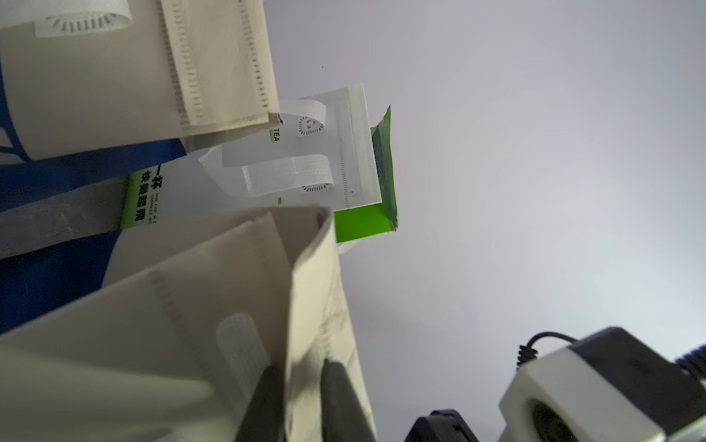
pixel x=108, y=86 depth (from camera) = 10.5cm
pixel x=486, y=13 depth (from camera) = 63.5cm
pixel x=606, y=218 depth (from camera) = 67.0cm
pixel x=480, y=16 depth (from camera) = 63.7cm
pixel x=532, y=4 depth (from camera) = 62.8cm
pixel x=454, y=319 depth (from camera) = 71.9cm
